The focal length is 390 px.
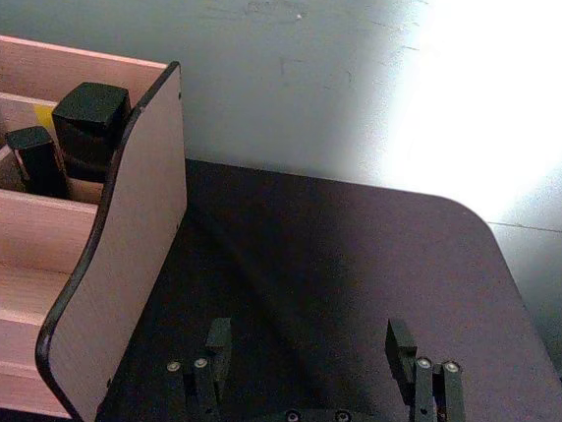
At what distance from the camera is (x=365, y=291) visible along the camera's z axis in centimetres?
31.7

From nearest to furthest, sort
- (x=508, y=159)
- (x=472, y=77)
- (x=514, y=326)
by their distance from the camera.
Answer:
(x=514, y=326) < (x=472, y=77) < (x=508, y=159)

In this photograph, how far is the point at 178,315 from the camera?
279 mm

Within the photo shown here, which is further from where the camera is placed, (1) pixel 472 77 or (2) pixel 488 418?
(1) pixel 472 77

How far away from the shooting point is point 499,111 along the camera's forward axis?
14.78 inches

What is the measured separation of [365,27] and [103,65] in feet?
0.69

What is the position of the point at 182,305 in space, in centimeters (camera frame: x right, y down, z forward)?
(-7.2, 6.9, 28.5)

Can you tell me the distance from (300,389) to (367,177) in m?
0.26

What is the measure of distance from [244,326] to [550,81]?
0.35 m

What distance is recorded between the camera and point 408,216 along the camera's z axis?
39.2cm

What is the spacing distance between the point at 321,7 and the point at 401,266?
232 mm

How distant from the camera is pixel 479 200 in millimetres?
459

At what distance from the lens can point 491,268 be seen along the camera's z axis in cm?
35.5

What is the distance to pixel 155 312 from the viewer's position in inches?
10.96

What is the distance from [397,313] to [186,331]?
163mm

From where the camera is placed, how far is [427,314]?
0.31 m

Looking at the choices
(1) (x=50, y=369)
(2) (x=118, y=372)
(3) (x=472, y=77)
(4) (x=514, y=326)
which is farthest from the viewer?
(3) (x=472, y=77)

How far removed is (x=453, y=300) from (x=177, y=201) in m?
0.25

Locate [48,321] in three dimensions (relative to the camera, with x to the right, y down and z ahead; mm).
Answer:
(-98, 47, 165)

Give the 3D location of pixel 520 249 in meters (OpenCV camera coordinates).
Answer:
(0.330, 0.053, 0.520)

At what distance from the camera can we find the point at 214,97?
0.38 meters

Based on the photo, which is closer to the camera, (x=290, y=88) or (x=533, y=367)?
(x=533, y=367)
